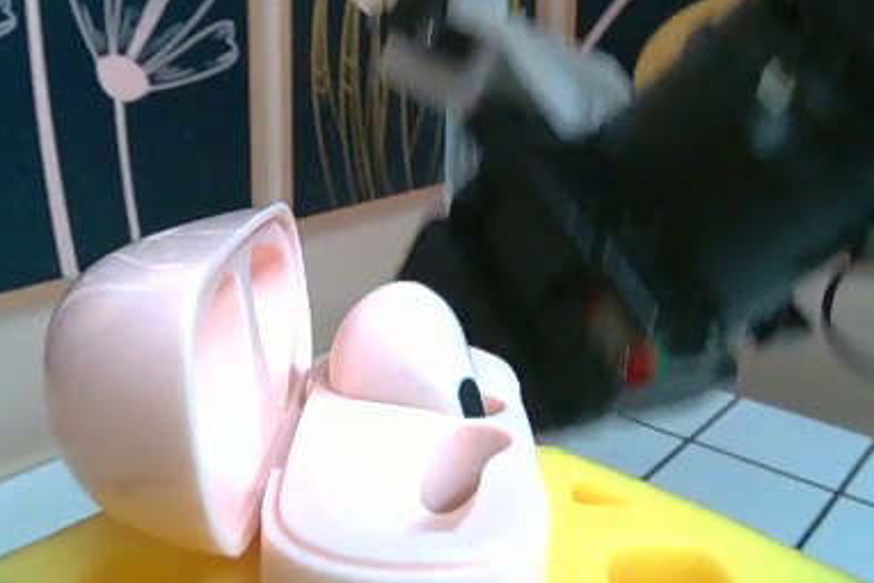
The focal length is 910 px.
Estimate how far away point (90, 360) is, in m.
0.062
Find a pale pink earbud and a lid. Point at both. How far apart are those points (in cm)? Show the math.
Pale pink earbud: at (401, 350), depth ≈ 7.7 cm
Lid: at (181, 339), depth ≈ 6.1 cm
Gap in the image plane ≈ 1.5 cm
Depth gap = 7.7 − 6.1 = 1.6 cm
Distance = √(gap in the image plane² + depth gap²) = √(1.5² + 1.6²) = 2.2 cm
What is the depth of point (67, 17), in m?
0.601
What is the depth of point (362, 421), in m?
0.073
